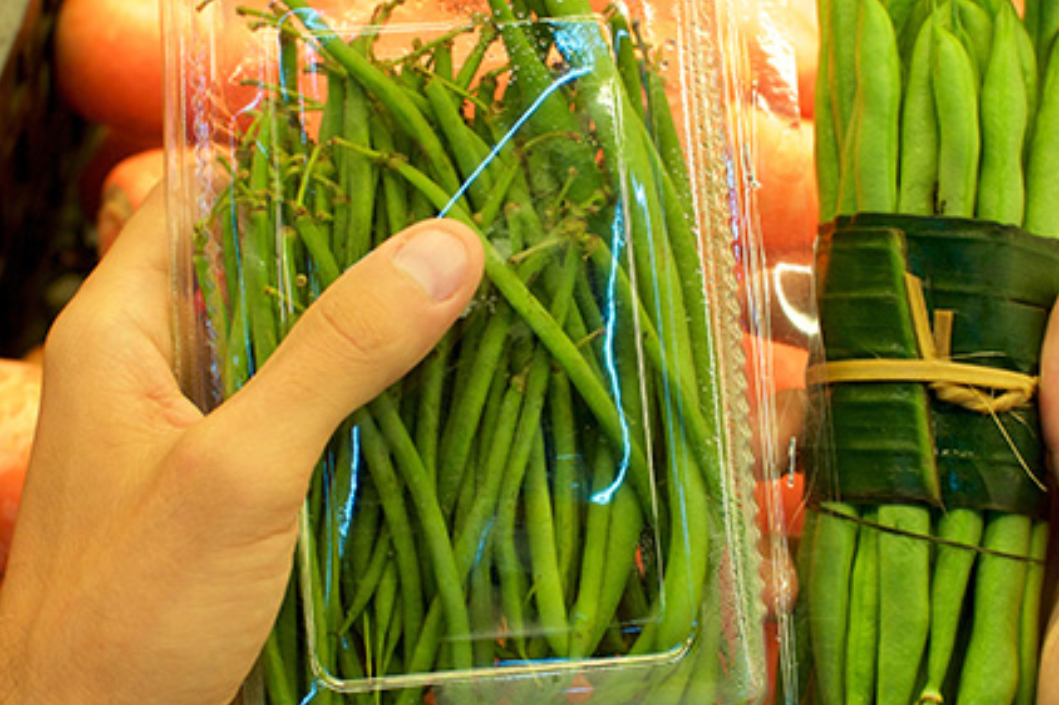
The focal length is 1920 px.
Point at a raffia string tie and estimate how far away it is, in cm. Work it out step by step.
Pixel: (934, 367)
Edges: (814, 365), (1035, 387)
Size in the image = sqrt((1035 - 814)**2 + (387 - 365)**2) = 222 px
Actual size ~ 4.1 cm
Distance from the camera = focal length * actual size / size in the image = 1920 * 4.1 / 222 = 35.5 cm
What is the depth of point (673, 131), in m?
0.350
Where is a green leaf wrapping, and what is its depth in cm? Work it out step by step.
Pixel: (914, 412)
Edges: (927, 503), (934, 219)
Size in the image = sqrt((934 - 927)**2 + (503 - 219)**2) = 284 px
Actual size ~ 5.2 cm
Distance from the camera = focal length * actual size / size in the image = 1920 * 5.2 / 284 = 35.2 cm
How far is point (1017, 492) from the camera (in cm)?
35.1
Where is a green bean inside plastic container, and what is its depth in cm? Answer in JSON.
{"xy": [560, 355], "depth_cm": 32.7}
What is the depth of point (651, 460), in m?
0.332
